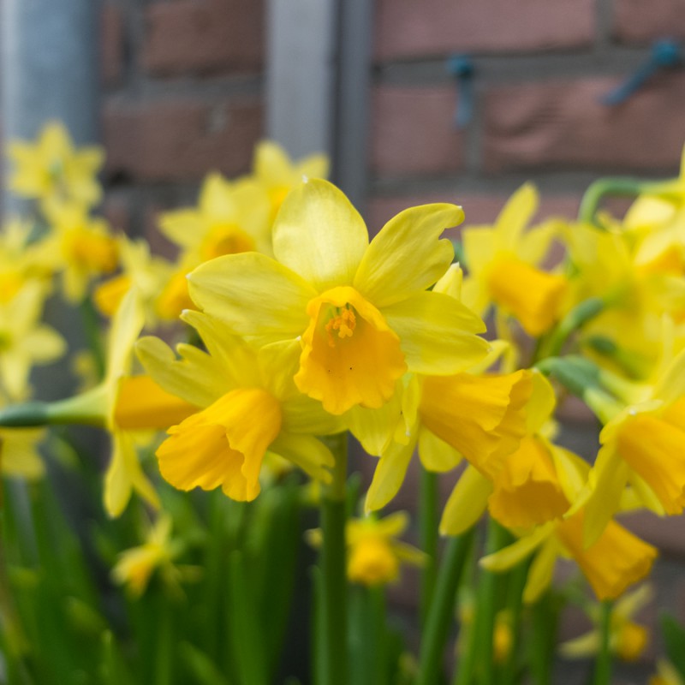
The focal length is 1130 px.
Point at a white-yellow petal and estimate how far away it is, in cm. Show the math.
Position in the image: (408, 254)
Opposite edges: (366, 298), (455, 205)
Apparent size = sqrt((455 - 366)**2 + (298 - 205)**2) = 129 px
Actual size ~ 2.7 cm
Depth = focal length * actual size / apparent size = 1130 * 2.7 / 129 = 23.7 cm
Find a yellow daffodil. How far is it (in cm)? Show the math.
Position in the image: (348, 298)
Opposite edges: (199, 267), (481, 329)
Apparent size = sqrt((481 - 199)**2 + (329 - 267)**2) = 289 px
Actual size ~ 6.1 cm
Depth = focal length * actual size / apparent size = 1130 * 6.1 / 289 = 23.9 cm
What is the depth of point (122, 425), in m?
0.288
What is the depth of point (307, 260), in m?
0.243
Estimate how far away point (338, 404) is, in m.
0.234
